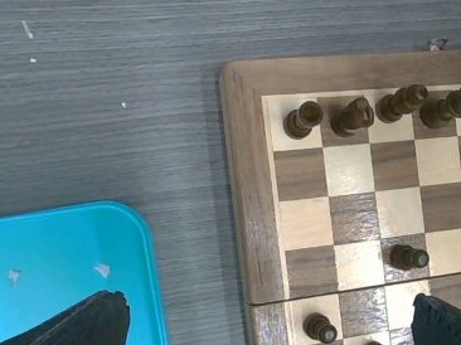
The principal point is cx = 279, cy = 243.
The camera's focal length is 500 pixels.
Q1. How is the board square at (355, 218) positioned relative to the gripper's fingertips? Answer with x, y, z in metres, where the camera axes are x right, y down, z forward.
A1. 0.050, -0.033, 0.154

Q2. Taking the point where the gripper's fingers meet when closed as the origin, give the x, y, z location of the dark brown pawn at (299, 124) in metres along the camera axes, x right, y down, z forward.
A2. 0.014, -0.084, 0.122

